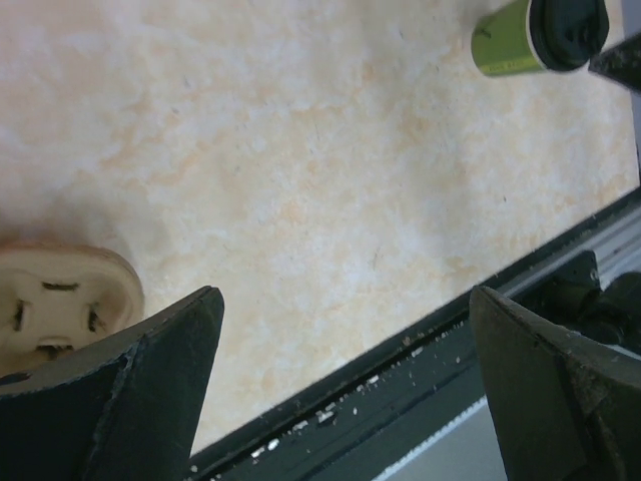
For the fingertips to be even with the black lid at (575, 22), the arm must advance 32.2 centimeters.
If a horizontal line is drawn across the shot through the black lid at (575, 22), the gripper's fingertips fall below it.
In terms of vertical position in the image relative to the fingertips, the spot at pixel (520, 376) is further down.
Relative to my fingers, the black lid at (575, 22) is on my right.
